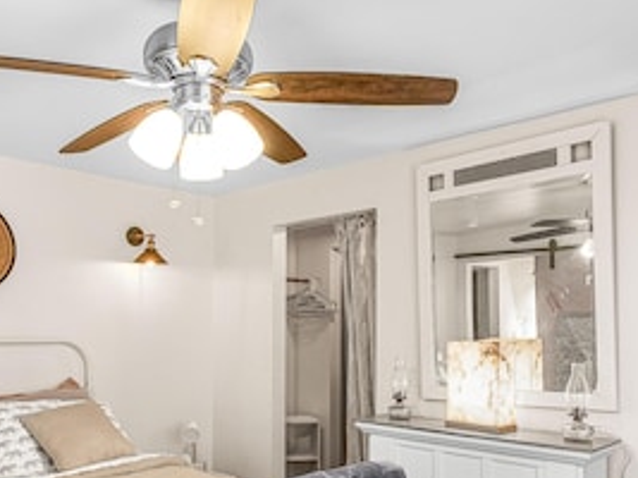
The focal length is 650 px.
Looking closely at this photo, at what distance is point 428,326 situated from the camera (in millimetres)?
3294

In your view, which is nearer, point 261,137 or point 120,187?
point 261,137

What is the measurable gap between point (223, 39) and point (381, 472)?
1.25m

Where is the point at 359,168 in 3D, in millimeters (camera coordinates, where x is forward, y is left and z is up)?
(3738, -210, 364)

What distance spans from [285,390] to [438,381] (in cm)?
119

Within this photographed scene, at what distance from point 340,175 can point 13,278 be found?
193 cm

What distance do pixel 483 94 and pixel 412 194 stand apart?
31.9 inches

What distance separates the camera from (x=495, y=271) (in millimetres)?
3141

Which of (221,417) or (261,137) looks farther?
(221,417)

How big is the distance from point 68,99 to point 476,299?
206 centimetres

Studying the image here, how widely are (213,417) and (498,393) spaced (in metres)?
2.22

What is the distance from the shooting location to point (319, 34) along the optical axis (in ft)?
7.19

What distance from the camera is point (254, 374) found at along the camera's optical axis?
4.12m

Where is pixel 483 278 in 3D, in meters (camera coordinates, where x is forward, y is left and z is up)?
(3.18, -0.78, -0.21)

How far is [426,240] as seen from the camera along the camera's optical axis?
3.36 m

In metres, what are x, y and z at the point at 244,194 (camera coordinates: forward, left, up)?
(4.36, 0.51, 0.27)

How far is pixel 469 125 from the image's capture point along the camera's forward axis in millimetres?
3158

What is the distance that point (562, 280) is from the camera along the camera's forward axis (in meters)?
2.92

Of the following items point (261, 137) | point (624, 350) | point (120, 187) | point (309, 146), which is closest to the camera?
point (261, 137)

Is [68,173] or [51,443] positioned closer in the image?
[51,443]

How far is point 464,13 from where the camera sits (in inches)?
83.5

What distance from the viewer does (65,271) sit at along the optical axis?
147 inches

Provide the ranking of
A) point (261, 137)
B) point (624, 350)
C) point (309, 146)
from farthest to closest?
point (309, 146) → point (624, 350) → point (261, 137)
